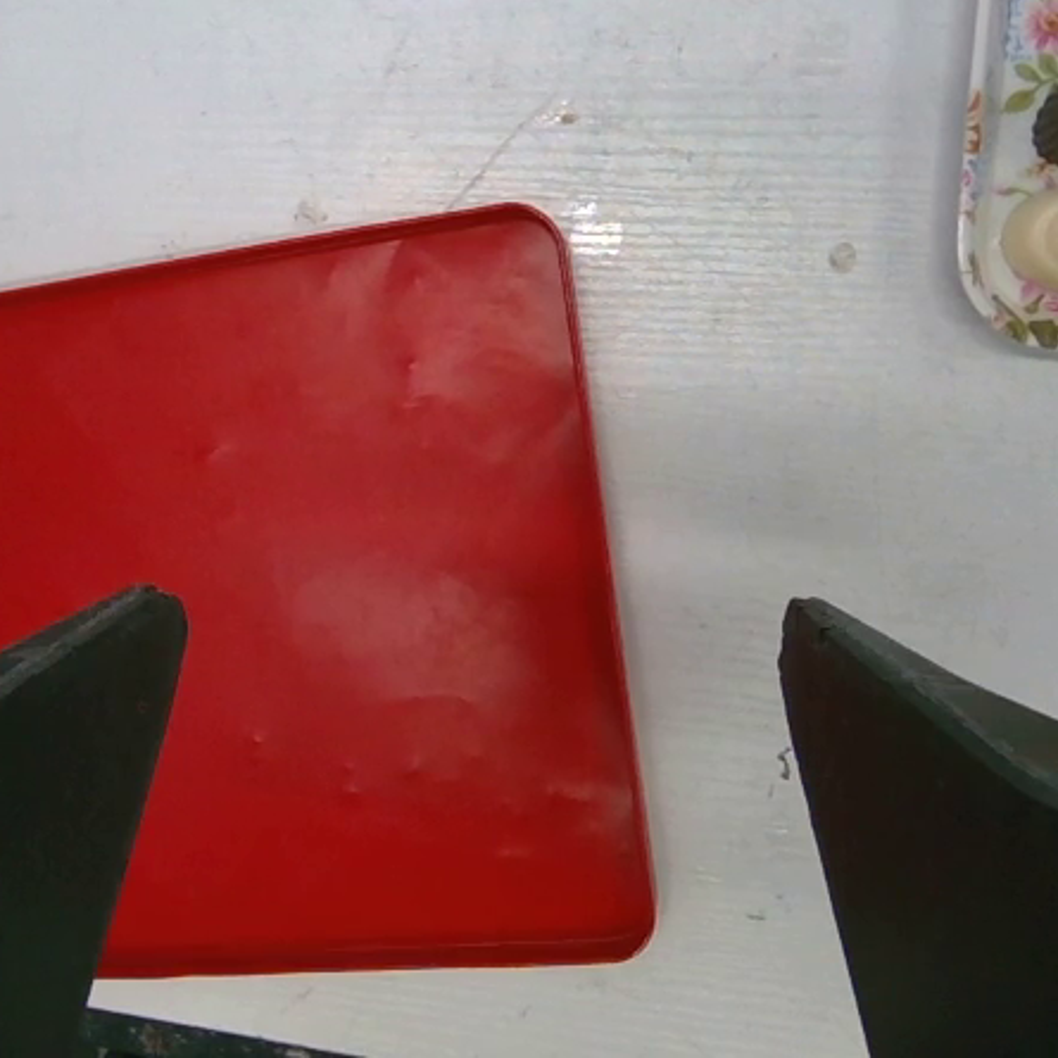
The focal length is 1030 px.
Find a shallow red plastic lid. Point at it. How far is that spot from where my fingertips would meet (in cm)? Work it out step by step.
Where the fingertips would meet: pixel (474, 617), depth: about 14.9 cm
Shallow red plastic lid: pixel (274, 429), depth: about 28.1 cm
Ahead = object depth - fingertip depth = 28.1 - 14.9 = 13.2 cm
Right of the fingertips: about -5.9 cm
Down from the fingertips: about -3.6 cm
Straight-line distance = sqrt(ahead^2 + right^2 + down^2) = sqrt(13.2^2 + (-5.9)^2 + (-3.6)^2) = 14.9 cm
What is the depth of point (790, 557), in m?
0.26
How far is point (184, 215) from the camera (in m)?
0.28
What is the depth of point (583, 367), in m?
0.27
